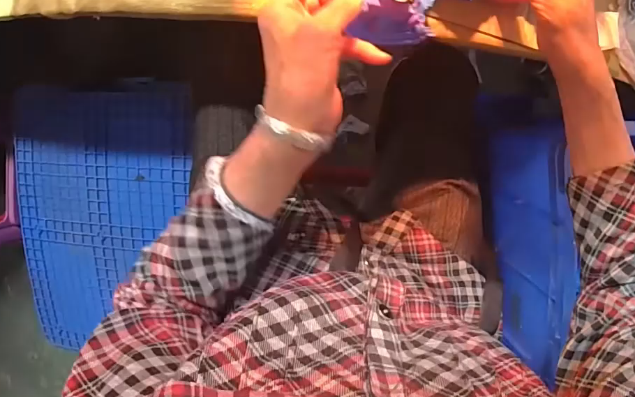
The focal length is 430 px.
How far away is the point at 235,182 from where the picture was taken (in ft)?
0.994

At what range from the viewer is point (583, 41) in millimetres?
252

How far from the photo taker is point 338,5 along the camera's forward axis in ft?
0.886

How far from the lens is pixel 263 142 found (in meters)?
0.283

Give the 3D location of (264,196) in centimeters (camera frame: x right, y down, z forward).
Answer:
(-4.0, -0.1, 31.6)

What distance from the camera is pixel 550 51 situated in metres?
0.283

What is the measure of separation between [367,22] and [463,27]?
3.65 inches

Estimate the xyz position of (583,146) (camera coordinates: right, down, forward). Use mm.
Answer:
(210, -39, 293)

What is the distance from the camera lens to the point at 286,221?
1.662 feet

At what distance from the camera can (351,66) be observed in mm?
1065

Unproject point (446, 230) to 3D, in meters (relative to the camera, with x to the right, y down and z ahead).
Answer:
(0.155, 0.039, 0.503)

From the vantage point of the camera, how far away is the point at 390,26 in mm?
329

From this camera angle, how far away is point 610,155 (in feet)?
0.890
